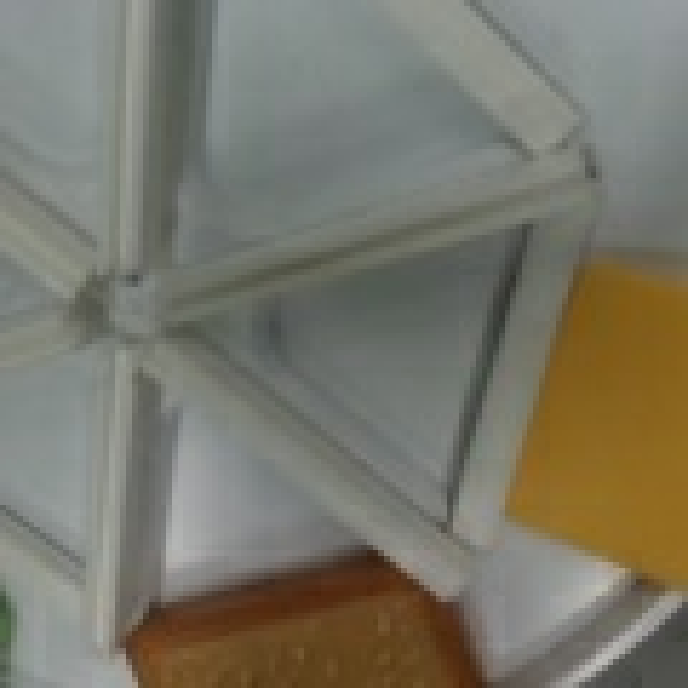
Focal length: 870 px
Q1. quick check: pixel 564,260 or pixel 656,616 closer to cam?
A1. Pixel 564,260

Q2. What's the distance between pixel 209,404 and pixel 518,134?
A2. 3.2 inches

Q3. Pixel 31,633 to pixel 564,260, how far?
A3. 6.8 inches

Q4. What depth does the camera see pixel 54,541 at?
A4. 8.6 inches

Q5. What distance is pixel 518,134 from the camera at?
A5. 6.2 inches

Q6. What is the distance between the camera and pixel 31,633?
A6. 9.3 inches

